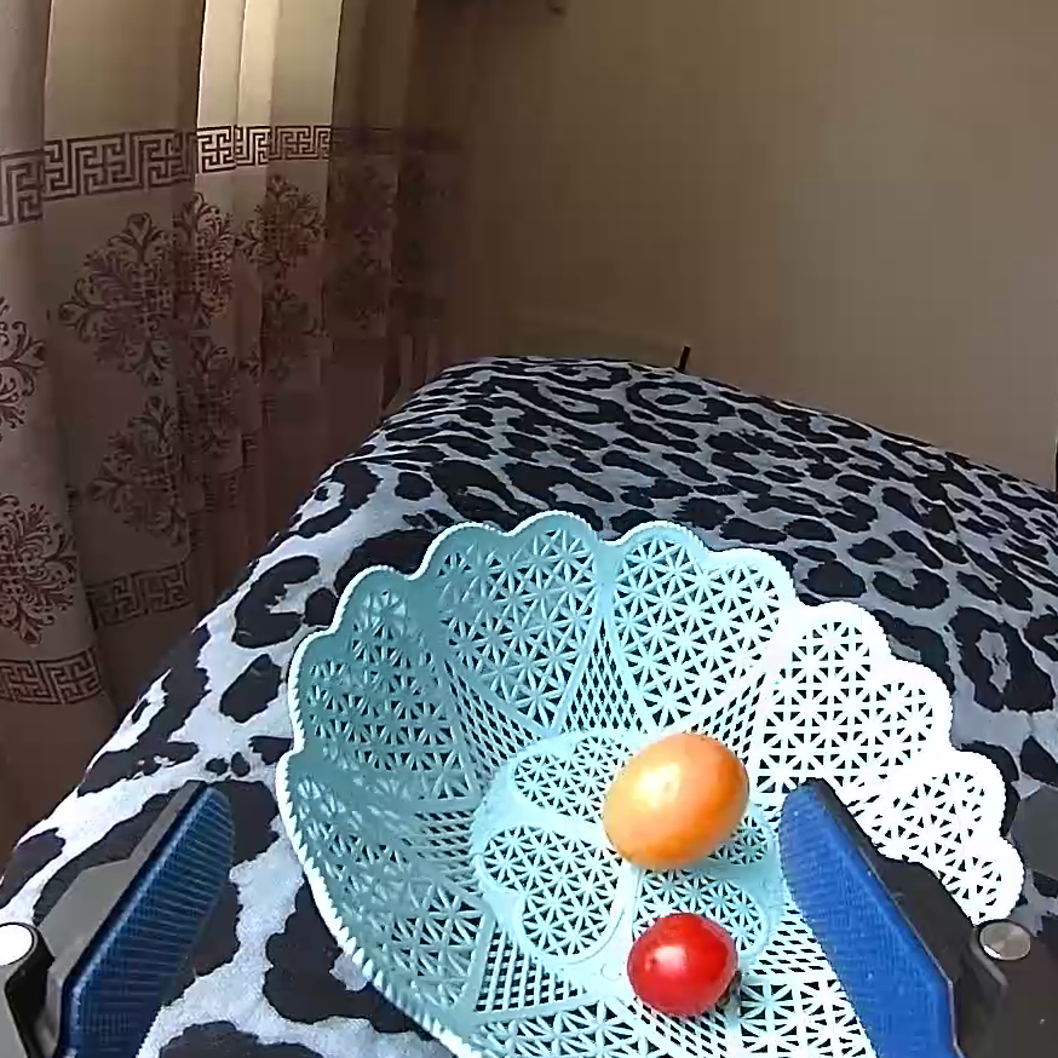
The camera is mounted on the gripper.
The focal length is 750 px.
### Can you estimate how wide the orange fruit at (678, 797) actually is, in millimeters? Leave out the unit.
44

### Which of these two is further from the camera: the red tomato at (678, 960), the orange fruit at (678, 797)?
orange fruit

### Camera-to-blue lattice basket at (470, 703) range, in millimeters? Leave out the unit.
249

